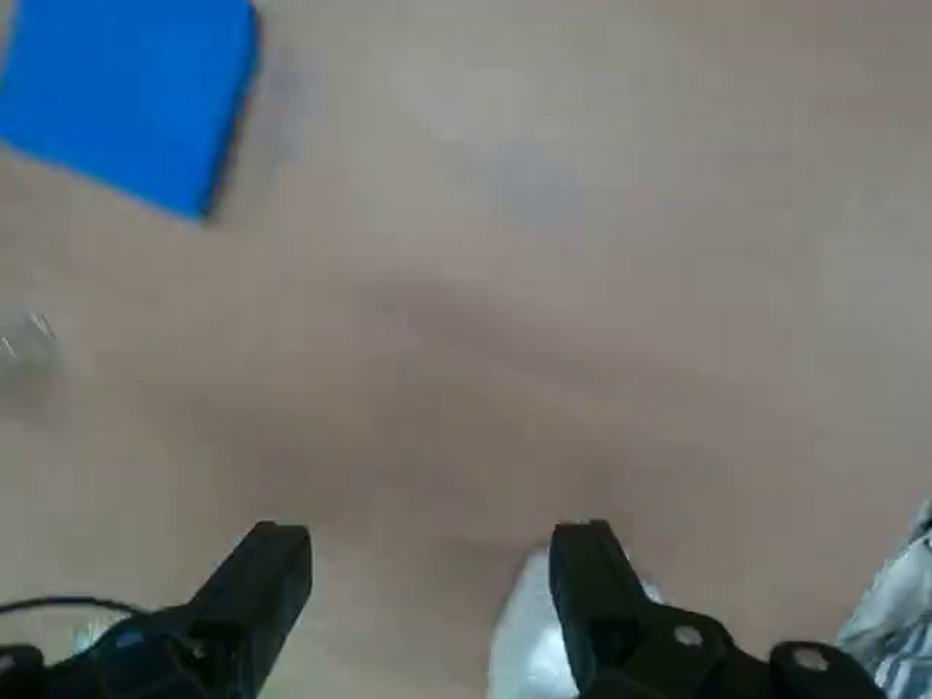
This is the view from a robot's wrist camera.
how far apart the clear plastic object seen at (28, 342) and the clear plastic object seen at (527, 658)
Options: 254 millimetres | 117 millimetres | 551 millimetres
551 millimetres
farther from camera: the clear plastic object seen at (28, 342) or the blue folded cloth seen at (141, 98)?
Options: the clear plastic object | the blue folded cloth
the clear plastic object
